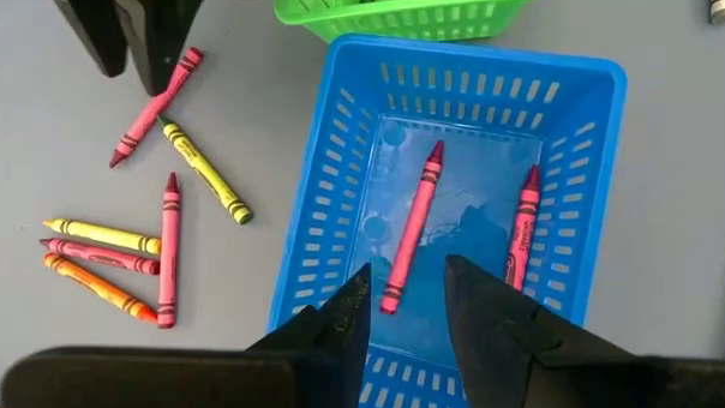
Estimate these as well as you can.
how far between the spot at [391, 250] and the spot at [312, 97]
[mm] Tell me briefly.
Answer: Roughly 97 millimeters.
Depth estimate for the spot at [435, 265], please. [mm] Answer in a sentence.
Answer: The camera is 197 millimeters from the spot at [435, 265].
What depth does the camera see the spot at [35, 228] at? [mm] Answer in a sentence.
Answer: I'd estimate 257 millimeters.
Please report the distance between the lens and the spot at [449, 383]. [mm] Answer in a sentence.
Answer: I'd estimate 180 millimeters.
